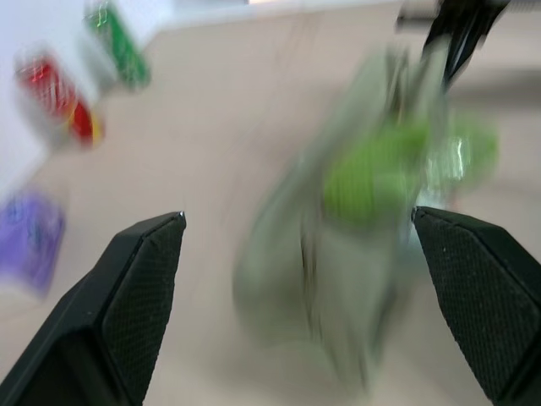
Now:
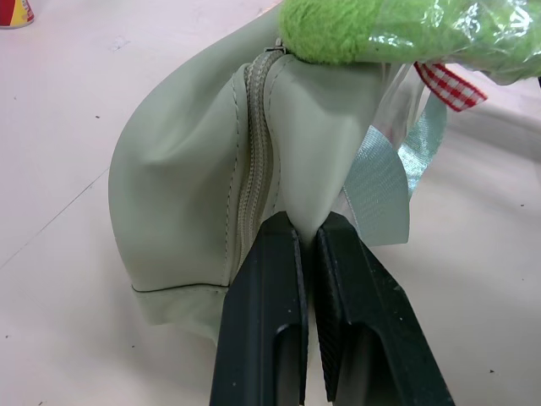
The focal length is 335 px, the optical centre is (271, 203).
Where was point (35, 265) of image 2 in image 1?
[182, 346]
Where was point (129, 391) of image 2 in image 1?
out of view
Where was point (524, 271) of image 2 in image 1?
out of view
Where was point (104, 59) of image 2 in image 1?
[164, 154]
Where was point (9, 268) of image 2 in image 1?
[167, 353]
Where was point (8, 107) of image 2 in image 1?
[114, 221]
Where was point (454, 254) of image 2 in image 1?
hidden
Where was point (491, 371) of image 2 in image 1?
out of view
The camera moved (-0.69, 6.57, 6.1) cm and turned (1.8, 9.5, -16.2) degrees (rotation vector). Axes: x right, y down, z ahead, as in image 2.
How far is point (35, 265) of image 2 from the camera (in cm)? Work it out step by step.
In image 1: (182, 346)
Lens distortion: small
With the camera's turn undone = (182, 346) rotated by (-1.8, -9.5, 16.2) degrees = (76, 328)
Shift in y = 328 - 265 = 63 px
Pixels from centre = 328 - 203 = 125 px
Depth = (focal length · move down - pixels from centre · move ahead) / shift = (335 · 6.57 - 125 · 6.1) / 63 = (2200.95 - 762.5) / 63 = 1438.45 / 63 = 22.8 cm
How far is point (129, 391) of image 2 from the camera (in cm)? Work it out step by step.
In image 1: out of view, so can't triangulate
Depth by eye ≈ 17.6 cm
